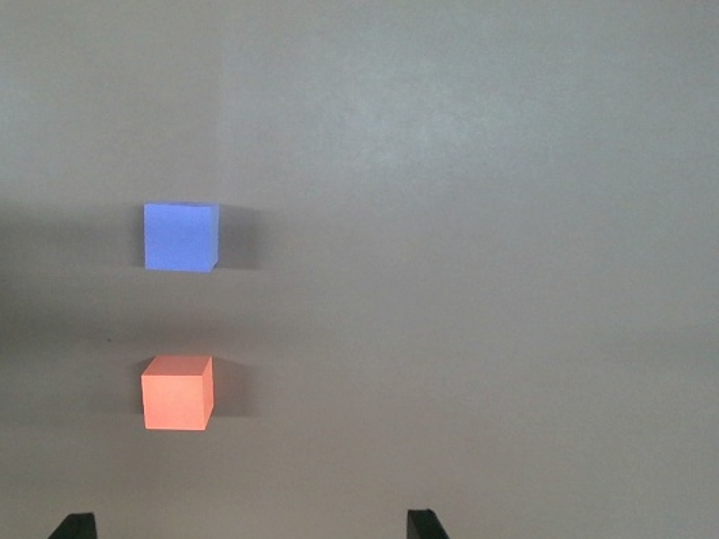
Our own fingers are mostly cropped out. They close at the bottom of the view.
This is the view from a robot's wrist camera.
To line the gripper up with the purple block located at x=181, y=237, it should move 8 centimetres to the left and 11 centimetres up.
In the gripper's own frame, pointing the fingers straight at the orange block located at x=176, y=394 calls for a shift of 10 centimetres to the left and 5 centimetres down.
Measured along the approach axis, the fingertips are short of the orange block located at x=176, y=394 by 36 centimetres.
